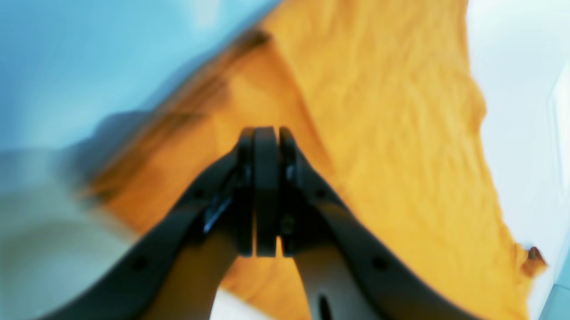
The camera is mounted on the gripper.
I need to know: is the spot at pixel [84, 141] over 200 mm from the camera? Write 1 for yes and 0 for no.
0
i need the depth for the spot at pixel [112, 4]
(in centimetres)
roughly 12.0 cm
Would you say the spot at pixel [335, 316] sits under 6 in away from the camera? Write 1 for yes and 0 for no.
1
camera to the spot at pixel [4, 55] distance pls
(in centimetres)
roughly 10.2 cm
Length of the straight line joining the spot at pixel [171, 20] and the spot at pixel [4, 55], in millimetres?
roughly 65 mm
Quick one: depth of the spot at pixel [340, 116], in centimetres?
roughly 20.2 cm
